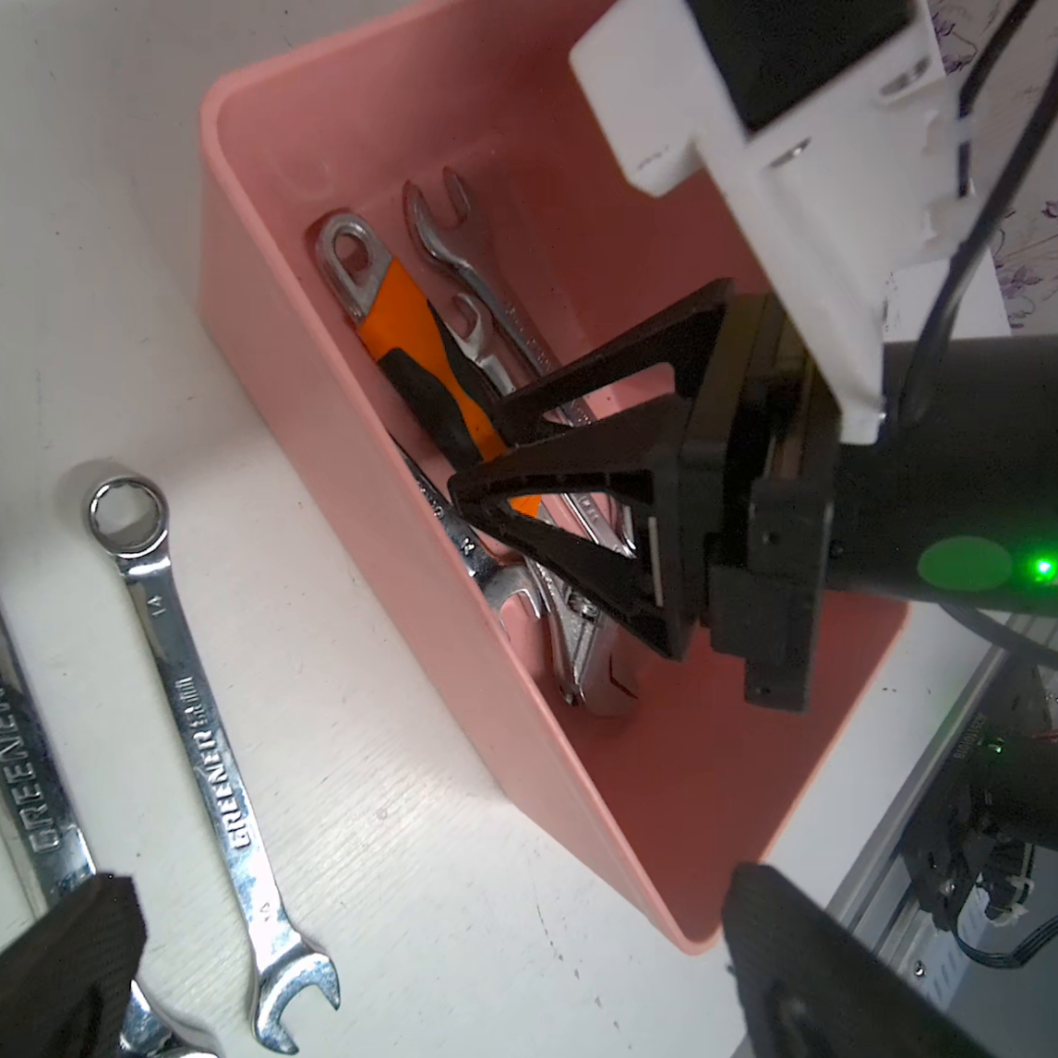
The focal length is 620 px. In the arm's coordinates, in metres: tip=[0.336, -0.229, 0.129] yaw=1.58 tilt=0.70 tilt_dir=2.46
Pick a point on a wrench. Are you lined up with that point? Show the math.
Wrench: at (291, 963)
Where the gripper would land, going straight down: (266, 735)
Gap right in the image ≈ 0.008 m
Gap up in the image ≈ -0.068 m
Image right, in the arm's axes = (cos(yaw), sin(yaw)) = (cos(1.58), sin(1.58)) = (-0.009, 1.000)
Image up, in the arm's axes = (-sin(yaw), cos(yaw)) = (-1.000, -0.009)
Move = gap right × image right + gap up × image up = 0.008 × (-0.009, 1.000) + (-0.068) × (-1.000, -0.009) = (0.068, 0.009) m
Goal = tip + move = (0.336, -0.229) + (0.068, 0.009) = (0.404, -0.220) m
Length of the move = √(0.068² + 0.009²) = 0.069 m
Lined up (within 0.02 m)? 0.069 ≥ 0.02, so no
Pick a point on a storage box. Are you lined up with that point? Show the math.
Storage box: at (666, 790)
Where the gripper would land, going straight down: (266, 735)
Gap right in the image ≈ 0.131 m
Gap up in the image ≈ -0.024 m
Image right, in the arm's axes = (cos(yaw), sin(yaw)) = (cos(1.58), sin(1.58)) = (-0.009, 1.000)
Image up, in the arm's axes = (-sin(yaw), cos(yaw)) = (-1.000, -0.009)
Move = gap right × image right + gap up × image up = 0.131 × (-0.009, 1.000) + (-0.024) × (-1.000, -0.009) = (0.023, 0.131) m
Goal = tip + move = (0.336, -0.229) + (0.023, 0.131) = (0.359, -0.098) m
Length of the move = √(0.023² + 0.131²) = 0.133 m
Lined up (within 0.02 m)? 0.133 ≥ 0.02, so no
